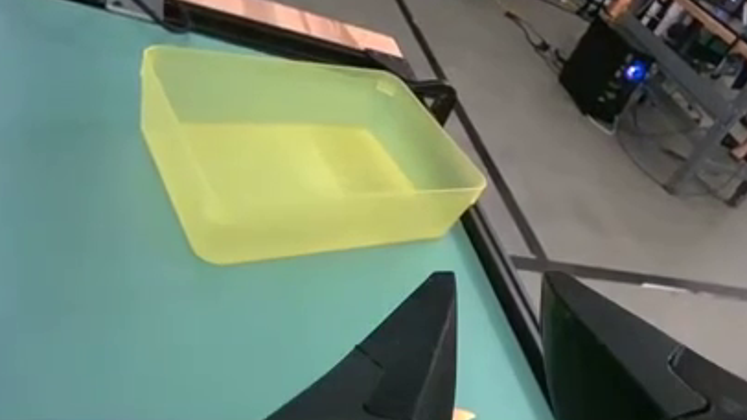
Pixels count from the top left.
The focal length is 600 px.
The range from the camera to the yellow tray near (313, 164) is 56.0 cm.
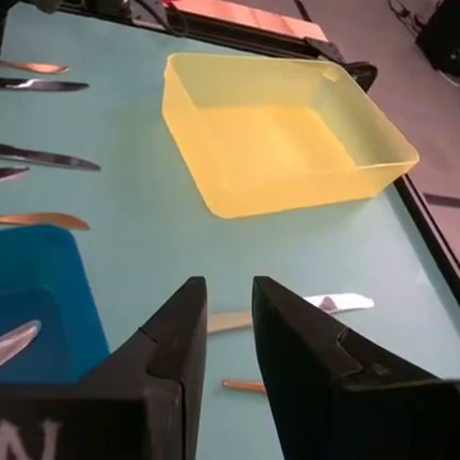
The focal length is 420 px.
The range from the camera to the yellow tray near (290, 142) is 52.6 cm.
